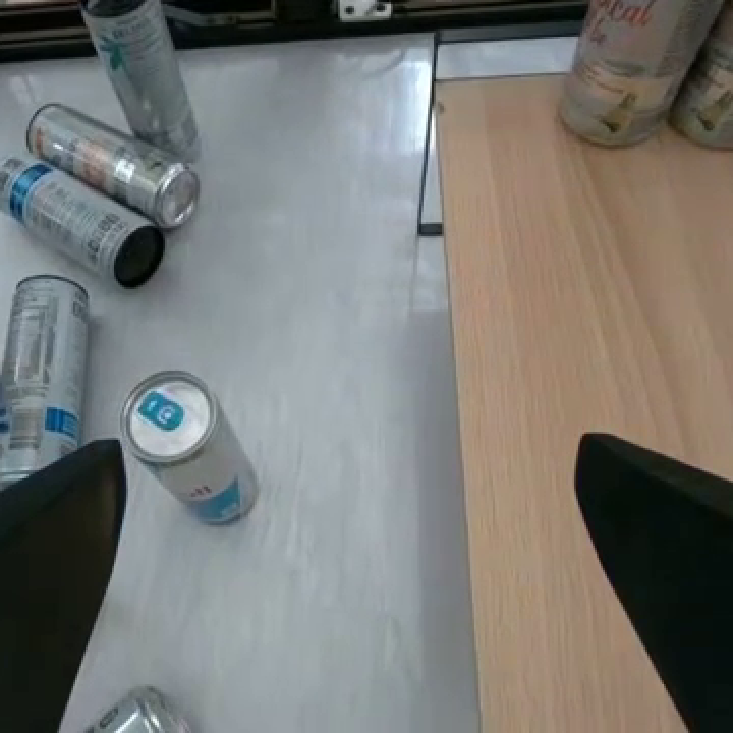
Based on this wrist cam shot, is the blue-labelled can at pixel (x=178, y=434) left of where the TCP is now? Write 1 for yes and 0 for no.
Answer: 1
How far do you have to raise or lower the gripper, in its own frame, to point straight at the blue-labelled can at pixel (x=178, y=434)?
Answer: You'd move 3.8 in down.
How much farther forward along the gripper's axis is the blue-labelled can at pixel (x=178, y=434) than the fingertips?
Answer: 8.1 in more.
